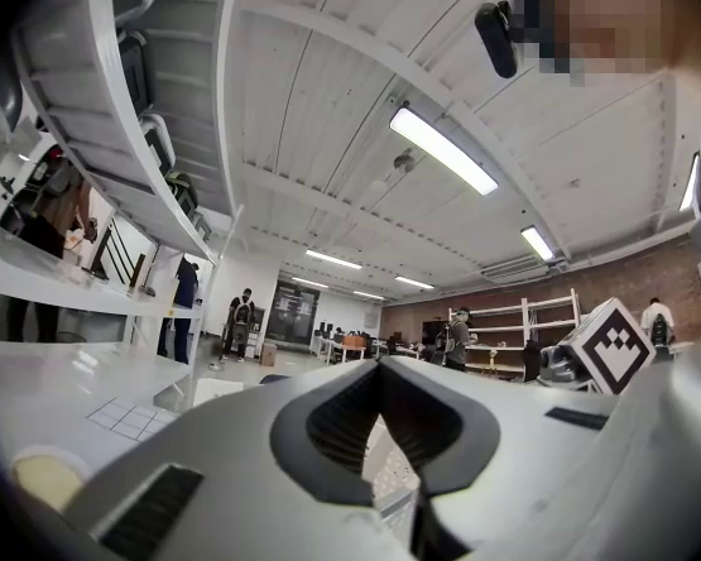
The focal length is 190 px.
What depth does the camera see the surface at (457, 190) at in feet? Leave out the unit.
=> 6.4
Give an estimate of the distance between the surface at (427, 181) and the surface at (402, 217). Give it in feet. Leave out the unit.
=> 2.7
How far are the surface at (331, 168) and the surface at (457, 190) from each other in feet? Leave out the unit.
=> 5.1
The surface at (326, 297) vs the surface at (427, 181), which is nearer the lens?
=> surface at (427, 181)
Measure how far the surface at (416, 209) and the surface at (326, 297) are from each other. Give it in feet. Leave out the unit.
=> 9.1
